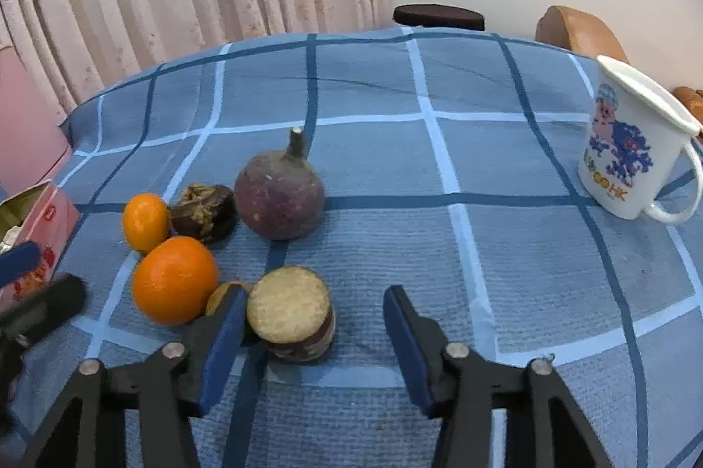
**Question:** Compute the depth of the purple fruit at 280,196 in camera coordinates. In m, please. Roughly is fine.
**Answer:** 0.15 m

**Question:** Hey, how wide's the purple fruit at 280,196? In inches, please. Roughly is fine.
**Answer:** 2 in

